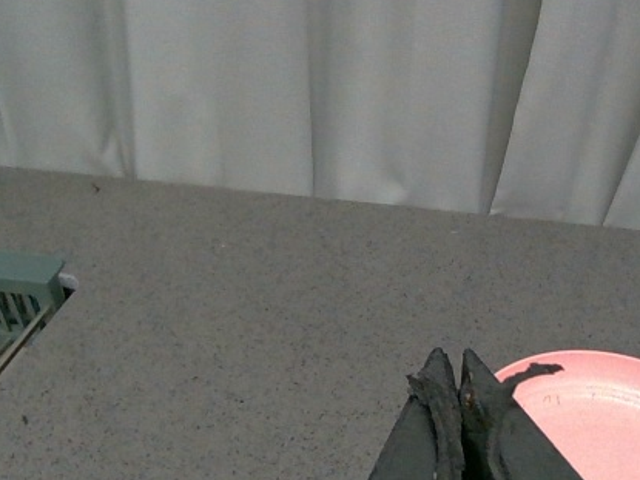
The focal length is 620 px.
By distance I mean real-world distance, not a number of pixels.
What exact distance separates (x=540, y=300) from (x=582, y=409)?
0.145 meters

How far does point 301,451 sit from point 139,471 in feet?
0.346

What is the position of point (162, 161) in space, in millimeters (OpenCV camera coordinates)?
(-181, -91, 742)

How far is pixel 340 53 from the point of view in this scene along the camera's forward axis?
62.4cm

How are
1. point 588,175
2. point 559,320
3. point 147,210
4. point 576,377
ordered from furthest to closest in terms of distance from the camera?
point 147,210
point 588,175
point 559,320
point 576,377

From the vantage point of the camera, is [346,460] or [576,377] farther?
[576,377]

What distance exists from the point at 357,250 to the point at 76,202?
12.78 inches

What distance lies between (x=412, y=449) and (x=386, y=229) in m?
0.592

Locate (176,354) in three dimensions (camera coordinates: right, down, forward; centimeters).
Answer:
(-11.3, 9.2, 50.4)

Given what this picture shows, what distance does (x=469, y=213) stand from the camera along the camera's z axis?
2.252 feet

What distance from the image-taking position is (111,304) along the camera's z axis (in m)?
0.561

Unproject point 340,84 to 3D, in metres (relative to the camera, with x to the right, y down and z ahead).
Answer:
(0.022, -0.161, 0.643)

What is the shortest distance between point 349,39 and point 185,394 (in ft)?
1.211

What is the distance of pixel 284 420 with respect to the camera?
1.447 feet

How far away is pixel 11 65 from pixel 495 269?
55.6cm

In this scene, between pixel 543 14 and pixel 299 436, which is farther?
pixel 543 14

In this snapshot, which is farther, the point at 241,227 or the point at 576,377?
the point at 241,227

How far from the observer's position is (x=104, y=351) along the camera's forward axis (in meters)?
0.511

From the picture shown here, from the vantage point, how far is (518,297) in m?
0.556

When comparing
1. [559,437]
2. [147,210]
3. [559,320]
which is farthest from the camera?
[147,210]

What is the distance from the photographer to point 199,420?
0.445 meters

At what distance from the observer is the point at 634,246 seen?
629 mm

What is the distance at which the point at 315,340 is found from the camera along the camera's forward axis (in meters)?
0.512
